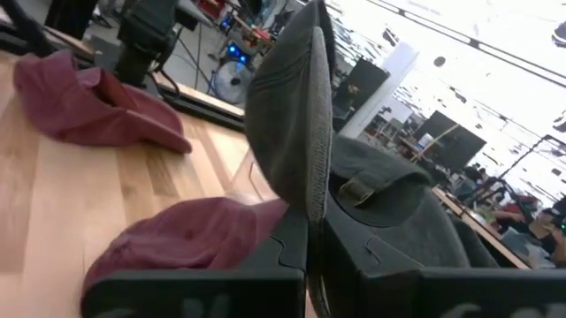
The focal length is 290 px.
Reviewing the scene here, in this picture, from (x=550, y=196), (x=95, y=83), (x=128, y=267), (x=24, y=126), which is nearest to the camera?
(x=128, y=267)

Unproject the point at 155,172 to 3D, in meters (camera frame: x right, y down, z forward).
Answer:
(-0.196, 0.019, 0.437)

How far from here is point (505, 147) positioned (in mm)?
3449

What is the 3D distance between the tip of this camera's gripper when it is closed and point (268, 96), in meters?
0.056

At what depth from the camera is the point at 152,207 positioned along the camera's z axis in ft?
1.242

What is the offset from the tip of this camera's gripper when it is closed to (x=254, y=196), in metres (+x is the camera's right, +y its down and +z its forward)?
(-0.056, 0.038, 0.335)

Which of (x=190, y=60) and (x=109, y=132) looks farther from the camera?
(x=190, y=60)

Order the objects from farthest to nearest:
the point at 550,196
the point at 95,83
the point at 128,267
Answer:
the point at 550,196 → the point at 95,83 → the point at 128,267

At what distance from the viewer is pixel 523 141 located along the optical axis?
3.356m

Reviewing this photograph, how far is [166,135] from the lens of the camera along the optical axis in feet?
1.469

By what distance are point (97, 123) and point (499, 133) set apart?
14.170ft

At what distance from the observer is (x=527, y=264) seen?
2.253 metres

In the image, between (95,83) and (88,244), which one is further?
(95,83)

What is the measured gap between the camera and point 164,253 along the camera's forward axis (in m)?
0.275

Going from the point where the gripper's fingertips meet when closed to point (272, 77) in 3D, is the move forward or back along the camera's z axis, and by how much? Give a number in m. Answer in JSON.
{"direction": "forward", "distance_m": 0.022}

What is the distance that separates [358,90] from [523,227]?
11.577ft

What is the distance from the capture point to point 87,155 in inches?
15.02

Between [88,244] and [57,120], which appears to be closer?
[88,244]

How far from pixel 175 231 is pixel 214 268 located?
93 millimetres

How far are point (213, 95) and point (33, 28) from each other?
121.70 inches

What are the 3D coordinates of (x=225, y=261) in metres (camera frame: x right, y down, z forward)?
(-0.050, 0.089, 0.249)

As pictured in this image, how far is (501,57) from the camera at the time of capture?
3.496m

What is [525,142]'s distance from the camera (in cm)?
333.4

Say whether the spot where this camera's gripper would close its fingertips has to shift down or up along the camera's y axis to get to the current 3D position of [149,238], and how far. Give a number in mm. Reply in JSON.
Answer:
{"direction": "down", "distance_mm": 61}

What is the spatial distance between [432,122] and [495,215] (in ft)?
3.858

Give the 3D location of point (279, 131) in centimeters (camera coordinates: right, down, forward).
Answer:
(-0.2, -1.3, 13.2)
